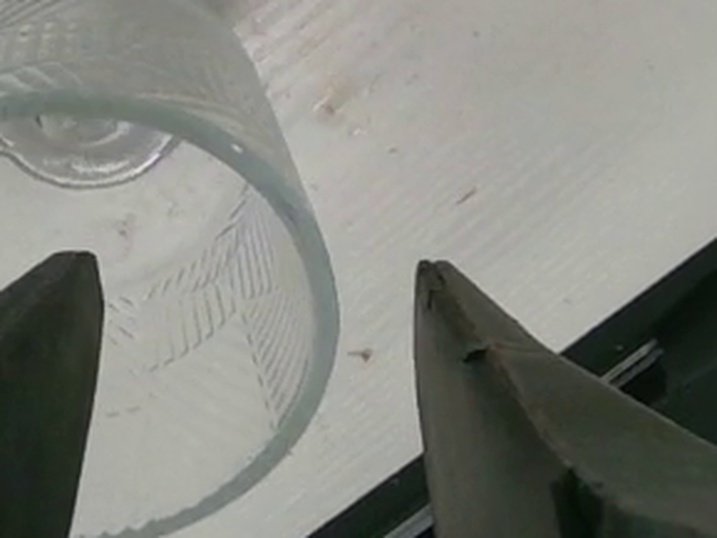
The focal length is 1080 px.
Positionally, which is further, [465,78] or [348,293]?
[348,293]

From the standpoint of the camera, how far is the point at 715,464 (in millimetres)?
83

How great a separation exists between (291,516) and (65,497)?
18.3 centimetres

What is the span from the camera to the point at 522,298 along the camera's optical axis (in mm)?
284

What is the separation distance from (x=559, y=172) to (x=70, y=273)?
162mm

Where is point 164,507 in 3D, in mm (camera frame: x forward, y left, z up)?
(149, 27, -32)

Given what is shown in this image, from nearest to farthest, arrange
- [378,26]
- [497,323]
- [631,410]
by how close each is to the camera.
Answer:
[631,410], [497,323], [378,26]

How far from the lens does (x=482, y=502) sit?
99 millimetres

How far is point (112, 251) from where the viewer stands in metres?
0.250

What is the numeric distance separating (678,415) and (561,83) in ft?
0.361

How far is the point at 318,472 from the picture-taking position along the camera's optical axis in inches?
11.83

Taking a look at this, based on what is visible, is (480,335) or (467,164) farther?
(467,164)

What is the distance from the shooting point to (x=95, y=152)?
0.237m

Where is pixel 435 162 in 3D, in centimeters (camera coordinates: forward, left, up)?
(25.8, -1.8, 2.6)

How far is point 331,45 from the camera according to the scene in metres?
0.238

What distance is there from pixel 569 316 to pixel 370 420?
0.059m

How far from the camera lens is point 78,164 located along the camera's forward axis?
0.237 meters

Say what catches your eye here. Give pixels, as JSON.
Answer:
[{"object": "clear ribbed glass", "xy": [65, 169]}]
